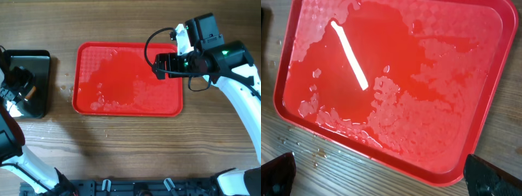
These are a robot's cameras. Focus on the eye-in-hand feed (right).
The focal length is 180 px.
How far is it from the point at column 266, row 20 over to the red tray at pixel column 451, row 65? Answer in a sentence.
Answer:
Going straight from the point at column 266, row 20 to the red tray at pixel column 451, row 65 covers 43.3 cm.
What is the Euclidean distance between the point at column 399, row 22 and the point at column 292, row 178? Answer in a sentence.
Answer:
The actual distance between the point at column 399, row 22 and the point at column 292, row 178 is close to 28.6 cm.
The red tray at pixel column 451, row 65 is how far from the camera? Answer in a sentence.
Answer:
The red tray at pixel column 451, row 65 lies at roughly 28.5 cm from the camera.
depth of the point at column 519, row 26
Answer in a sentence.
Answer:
The distance from the camera to the point at column 519, row 26 comes out to 26.1 cm.
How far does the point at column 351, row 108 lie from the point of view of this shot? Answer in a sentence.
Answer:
The z-distance from the camera to the point at column 351, row 108 is 33.6 cm.
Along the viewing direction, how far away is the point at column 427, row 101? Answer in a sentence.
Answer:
From the lens, the point at column 427, row 101 is about 29.7 cm away.
